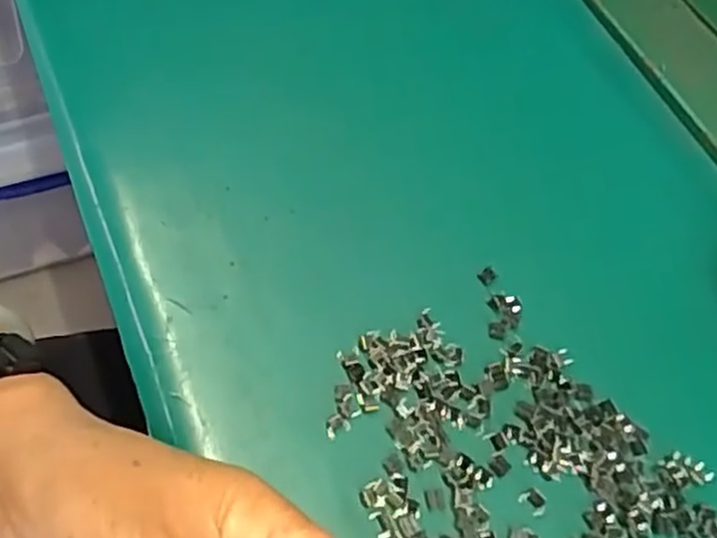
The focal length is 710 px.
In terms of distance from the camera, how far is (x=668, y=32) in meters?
0.40

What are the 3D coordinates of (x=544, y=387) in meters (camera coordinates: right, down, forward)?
(0.072, 0.044, 0.315)

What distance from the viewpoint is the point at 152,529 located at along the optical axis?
0.677 ft

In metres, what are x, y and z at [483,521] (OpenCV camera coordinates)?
(0.042, 0.089, 0.292)

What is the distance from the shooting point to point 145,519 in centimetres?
20.7

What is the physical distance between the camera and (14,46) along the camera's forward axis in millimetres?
724

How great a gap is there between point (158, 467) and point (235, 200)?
0.54m

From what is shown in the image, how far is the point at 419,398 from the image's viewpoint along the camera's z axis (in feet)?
0.99

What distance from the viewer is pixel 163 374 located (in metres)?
0.29

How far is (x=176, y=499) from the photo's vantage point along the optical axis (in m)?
0.21

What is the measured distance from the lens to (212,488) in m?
0.22

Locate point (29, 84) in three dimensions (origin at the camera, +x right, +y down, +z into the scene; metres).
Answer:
(-0.367, -0.203, 0.714)

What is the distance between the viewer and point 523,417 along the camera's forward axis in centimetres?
31.0
